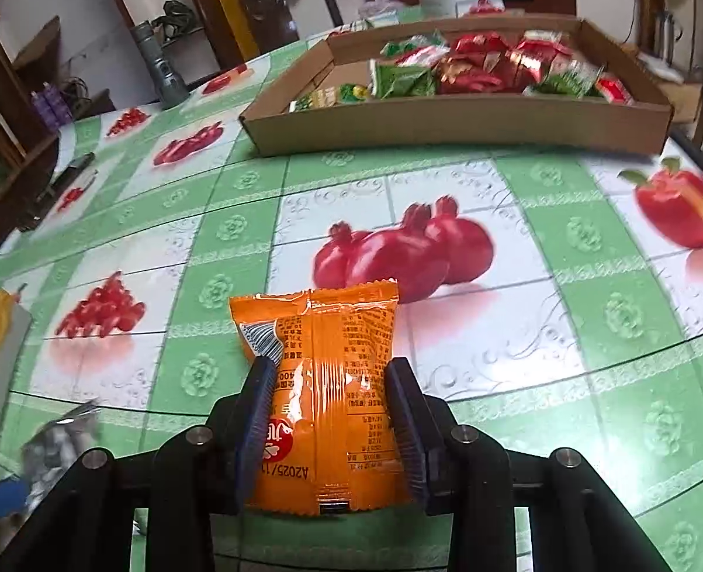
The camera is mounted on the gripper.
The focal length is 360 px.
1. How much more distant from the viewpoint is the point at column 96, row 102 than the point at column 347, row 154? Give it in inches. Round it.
My estimate is 37 inches.
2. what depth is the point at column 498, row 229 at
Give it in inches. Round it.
About 7 inches from the camera.
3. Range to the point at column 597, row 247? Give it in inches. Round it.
Depth: 6 inches.
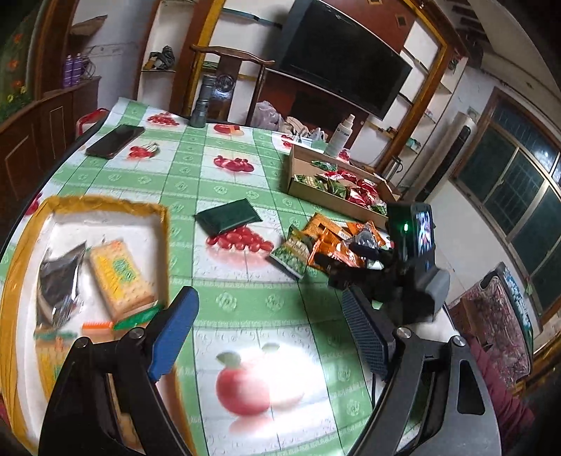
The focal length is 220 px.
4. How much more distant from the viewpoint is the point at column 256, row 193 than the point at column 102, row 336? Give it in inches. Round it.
My estimate is 10 inches.
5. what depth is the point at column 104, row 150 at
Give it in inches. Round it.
About 12 inches from the camera.
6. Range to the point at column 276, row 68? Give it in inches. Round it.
Depth: 47 inches.
